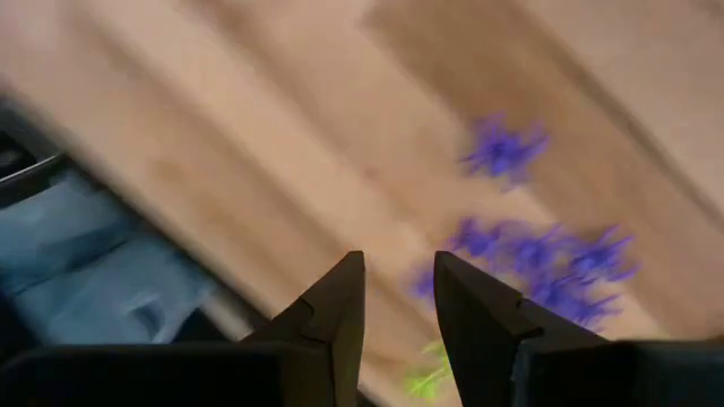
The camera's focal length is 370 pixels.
- Please say if the purple trinkets at [532, 266] is on the left or right of the tool.
- Right
- After a 7cm push forward along its pointing axis, is the end effector still shy of the purple trinkets at [532, 266]?
- No
- From the wrist camera's point of view, how high or low is the purple trinkets at [532, 266] relative to the gripper's aim?
- 2.8cm down
